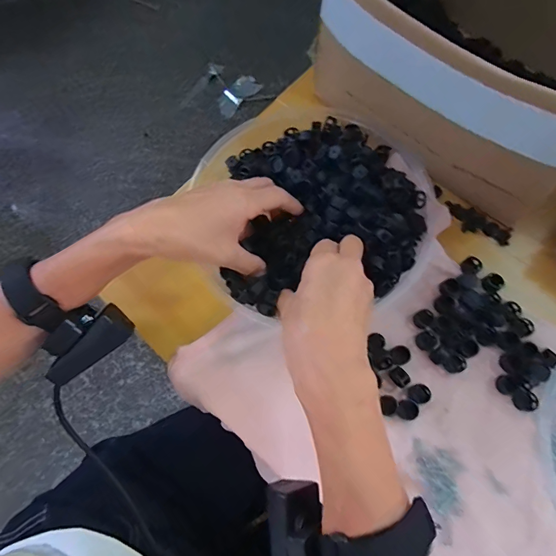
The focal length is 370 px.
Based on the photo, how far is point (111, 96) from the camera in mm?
1118

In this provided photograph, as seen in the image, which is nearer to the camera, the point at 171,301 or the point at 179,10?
the point at 171,301

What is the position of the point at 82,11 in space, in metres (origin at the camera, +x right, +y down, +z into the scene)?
(-0.640, -0.871, 1.193)

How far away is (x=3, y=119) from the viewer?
41.82 inches

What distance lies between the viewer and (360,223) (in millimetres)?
328

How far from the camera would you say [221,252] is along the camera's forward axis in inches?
11.77

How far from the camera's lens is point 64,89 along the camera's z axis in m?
1.09

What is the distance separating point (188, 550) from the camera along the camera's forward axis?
15.14 inches

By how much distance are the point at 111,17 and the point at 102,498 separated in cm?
140.9

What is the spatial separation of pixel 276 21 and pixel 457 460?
4.157ft

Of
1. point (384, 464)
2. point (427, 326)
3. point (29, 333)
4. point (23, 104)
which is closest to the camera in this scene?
point (384, 464)

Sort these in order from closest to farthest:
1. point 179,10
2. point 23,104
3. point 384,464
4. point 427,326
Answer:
point 384,464
point 427,326
point 23,104
point 179,10

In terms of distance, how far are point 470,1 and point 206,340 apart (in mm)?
518

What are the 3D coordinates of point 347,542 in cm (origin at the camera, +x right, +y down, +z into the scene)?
(3.8, 14.5, 20.0)

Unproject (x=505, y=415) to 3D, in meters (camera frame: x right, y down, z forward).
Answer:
(0.195, 0.118, 0.313)

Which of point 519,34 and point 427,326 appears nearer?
point 427,326

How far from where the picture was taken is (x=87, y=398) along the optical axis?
2.744ft

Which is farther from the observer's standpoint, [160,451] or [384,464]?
[160,451]

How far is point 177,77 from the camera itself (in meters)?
1.14

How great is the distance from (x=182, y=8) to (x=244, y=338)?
4.789 ft

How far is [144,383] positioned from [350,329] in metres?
0.73

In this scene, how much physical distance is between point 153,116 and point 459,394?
110.7 centimetres

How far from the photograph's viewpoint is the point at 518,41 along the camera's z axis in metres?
0.48
